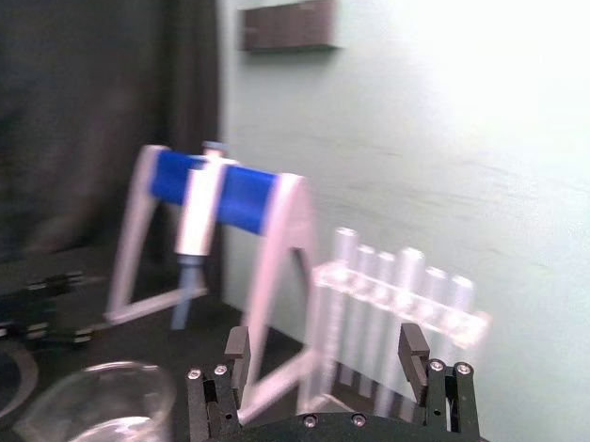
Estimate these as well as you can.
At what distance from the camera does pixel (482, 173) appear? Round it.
Pixel (482, 173) has a depth from the camera of 0.63 metres.
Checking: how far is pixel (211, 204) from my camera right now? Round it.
In camera coordinates, pixel (211, 204) has a depth of 0.44 metres.
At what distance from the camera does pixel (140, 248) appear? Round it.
In this image, the depth of pixel (140, 248) is roughly 0.91 metres.
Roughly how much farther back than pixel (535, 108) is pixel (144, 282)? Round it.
Compared with pixel (535, 108), pixel (144, 282) is farther from the lens by 0.14 metres.
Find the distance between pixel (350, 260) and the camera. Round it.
The z-distance from the camera to pixel (350, 260) is 0.37 metres.
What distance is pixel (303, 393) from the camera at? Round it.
The camera's distance to pixel (303, 393) comes out to 0.42 metres.
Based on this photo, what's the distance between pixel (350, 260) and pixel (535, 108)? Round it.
The real-world distance between pixel (350, 260) and pixel (535, 108) is approximately 0.43 metres.
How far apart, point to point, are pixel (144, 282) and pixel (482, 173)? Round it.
Pixel (144, 282) and pixel (482, 173) are 0.65 metres apart.
